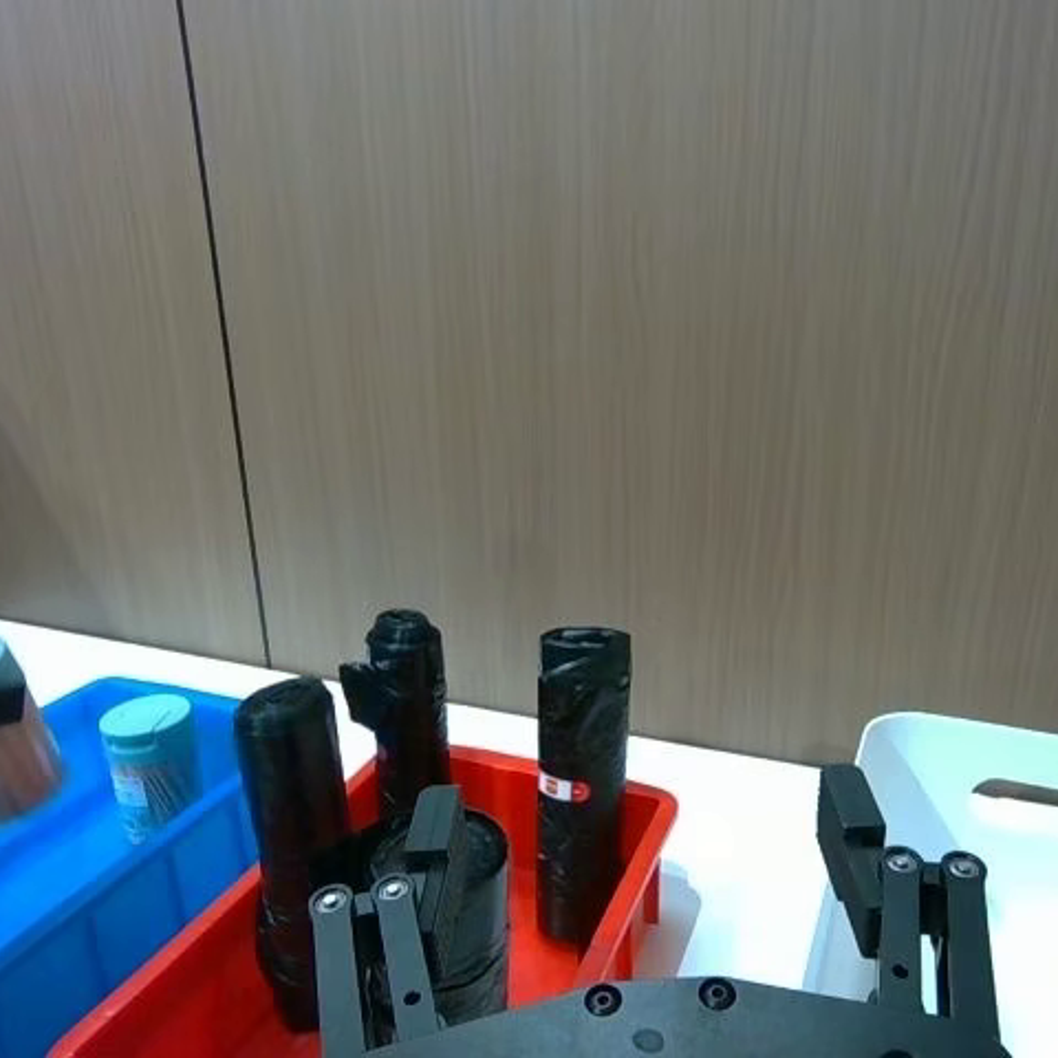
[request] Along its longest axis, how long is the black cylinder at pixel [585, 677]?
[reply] ~16.3 cm
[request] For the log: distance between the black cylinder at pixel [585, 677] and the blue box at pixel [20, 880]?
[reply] ~36.0 cm
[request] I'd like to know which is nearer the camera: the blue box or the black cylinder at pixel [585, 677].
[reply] the black cylinder
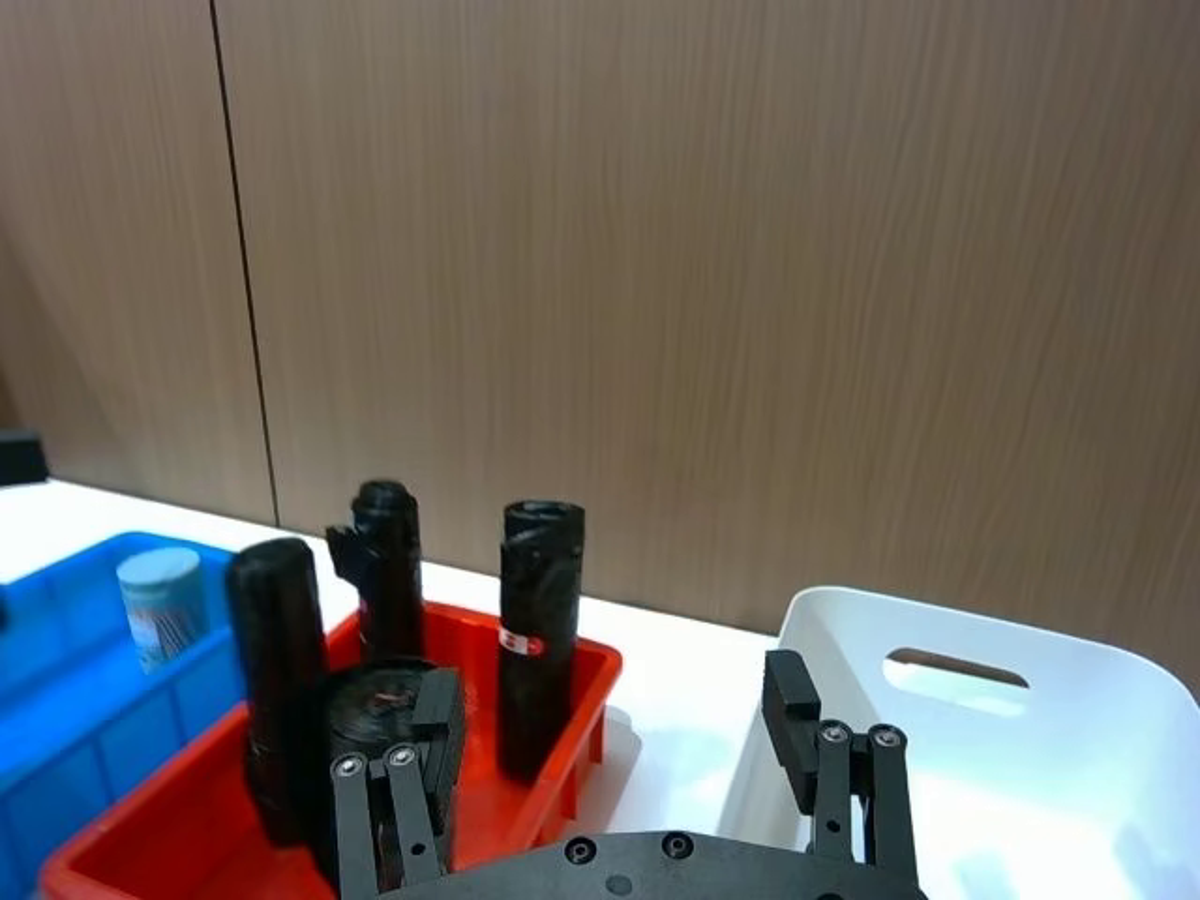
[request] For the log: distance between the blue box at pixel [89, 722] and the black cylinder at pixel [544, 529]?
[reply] ~24.8 cm
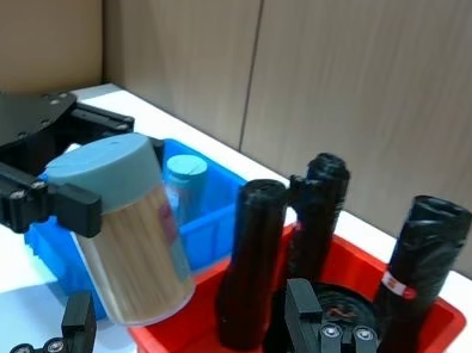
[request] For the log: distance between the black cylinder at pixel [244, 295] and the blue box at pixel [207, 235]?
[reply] ~11.1 cm
